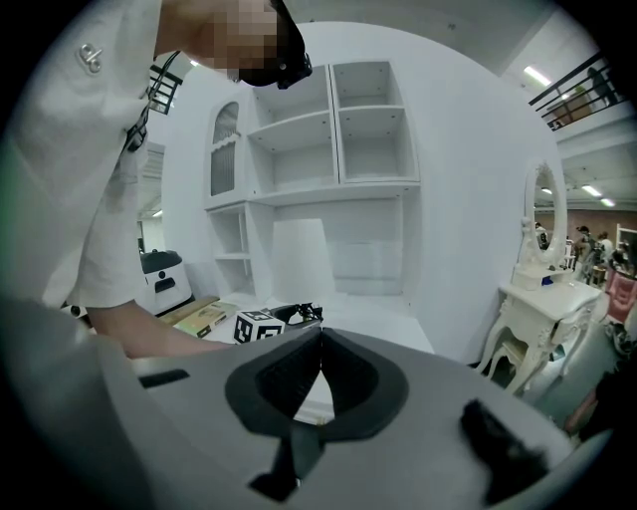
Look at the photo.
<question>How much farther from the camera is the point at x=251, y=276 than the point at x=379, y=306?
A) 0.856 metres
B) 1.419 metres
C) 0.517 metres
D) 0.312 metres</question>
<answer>D)</answer>
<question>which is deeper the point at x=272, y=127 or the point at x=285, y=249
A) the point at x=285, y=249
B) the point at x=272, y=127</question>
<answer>B)</answer>
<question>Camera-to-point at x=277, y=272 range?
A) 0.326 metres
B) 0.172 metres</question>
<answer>A)</answer>
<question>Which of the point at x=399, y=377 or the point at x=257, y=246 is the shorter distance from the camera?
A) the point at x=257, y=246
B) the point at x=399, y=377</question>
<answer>B)</answer>
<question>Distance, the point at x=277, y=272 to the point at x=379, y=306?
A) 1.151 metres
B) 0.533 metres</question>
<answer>B)</answer>
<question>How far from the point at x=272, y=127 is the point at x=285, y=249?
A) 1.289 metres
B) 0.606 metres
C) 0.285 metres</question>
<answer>B)</answer>
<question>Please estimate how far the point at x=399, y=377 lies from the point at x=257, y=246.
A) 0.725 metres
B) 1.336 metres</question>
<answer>A)</answer>
